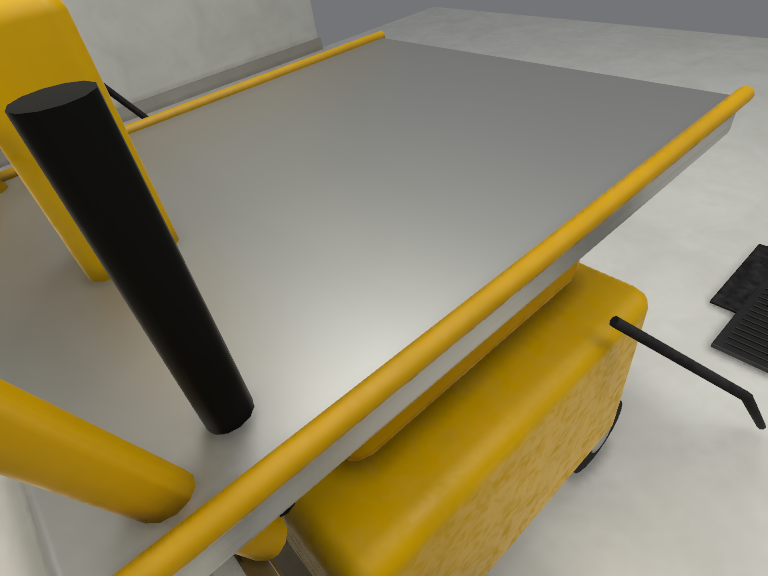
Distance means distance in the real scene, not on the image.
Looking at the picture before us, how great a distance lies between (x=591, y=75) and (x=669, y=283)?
49.18 inches

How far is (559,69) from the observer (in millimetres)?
1282

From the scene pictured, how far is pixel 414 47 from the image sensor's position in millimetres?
1597

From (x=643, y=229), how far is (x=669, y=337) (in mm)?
728

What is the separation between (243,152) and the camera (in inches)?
44.81

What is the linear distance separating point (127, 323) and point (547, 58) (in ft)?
15.337

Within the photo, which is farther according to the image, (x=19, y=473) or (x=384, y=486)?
(x=384, y=486)

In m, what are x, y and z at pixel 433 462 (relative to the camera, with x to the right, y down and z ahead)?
(0.086, 0.302, 0.853)

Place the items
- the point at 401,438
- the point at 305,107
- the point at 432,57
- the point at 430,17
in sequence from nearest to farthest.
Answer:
the point at 401,438
the point at 305,107
the point at 432,57
the point at 430,17

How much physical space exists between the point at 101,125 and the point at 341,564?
0.689m

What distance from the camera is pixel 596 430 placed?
4.210 ft

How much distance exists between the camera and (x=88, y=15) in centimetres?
415.2

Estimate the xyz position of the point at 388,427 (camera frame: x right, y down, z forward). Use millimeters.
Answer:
(8, 237, 835)

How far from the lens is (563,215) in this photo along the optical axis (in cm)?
79.0

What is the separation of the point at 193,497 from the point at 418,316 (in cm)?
33.6

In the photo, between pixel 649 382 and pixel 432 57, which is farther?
pixel 649 382

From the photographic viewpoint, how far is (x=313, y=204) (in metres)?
0.917

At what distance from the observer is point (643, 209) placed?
2541 mm

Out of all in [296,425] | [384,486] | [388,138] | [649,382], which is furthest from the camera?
[649,382]

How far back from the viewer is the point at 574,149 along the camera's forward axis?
949 millimetres

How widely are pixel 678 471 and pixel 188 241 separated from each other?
1.539 m

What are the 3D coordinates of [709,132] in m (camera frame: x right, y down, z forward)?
(0.616, -0.294, 0.931)

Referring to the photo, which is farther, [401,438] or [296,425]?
[401,438]
